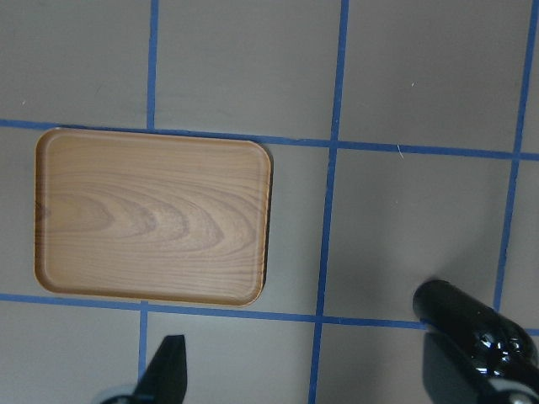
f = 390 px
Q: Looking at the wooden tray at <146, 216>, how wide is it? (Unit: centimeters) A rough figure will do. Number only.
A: 31
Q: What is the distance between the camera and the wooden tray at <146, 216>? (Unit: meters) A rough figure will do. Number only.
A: 0.53
